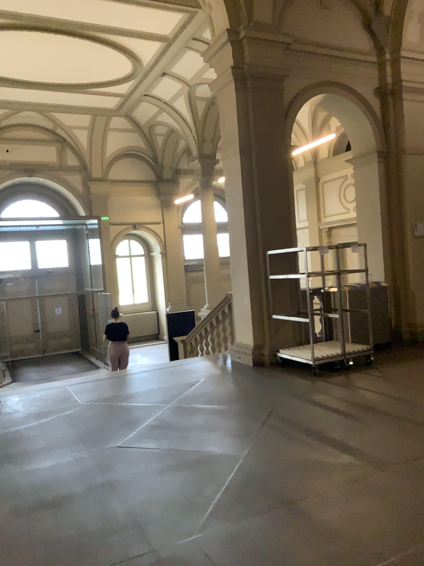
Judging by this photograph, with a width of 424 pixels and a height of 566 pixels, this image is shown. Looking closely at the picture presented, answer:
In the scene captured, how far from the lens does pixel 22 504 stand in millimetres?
3166

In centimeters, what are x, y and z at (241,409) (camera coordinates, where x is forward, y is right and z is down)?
(478, 28, 129)

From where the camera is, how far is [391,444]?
145 inches

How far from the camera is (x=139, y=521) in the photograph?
111 inches

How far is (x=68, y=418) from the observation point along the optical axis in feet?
16.1

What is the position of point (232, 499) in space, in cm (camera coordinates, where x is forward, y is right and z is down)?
(300, 12, 139)

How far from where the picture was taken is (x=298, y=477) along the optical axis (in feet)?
10.6

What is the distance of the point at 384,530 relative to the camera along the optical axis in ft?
8.42

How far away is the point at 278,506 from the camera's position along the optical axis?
2879mm

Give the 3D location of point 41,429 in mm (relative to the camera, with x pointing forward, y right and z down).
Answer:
(4617, -1670, 1440)

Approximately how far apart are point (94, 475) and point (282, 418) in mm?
1789

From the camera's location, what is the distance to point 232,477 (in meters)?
3.30

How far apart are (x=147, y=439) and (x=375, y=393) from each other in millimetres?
2439

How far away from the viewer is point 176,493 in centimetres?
315
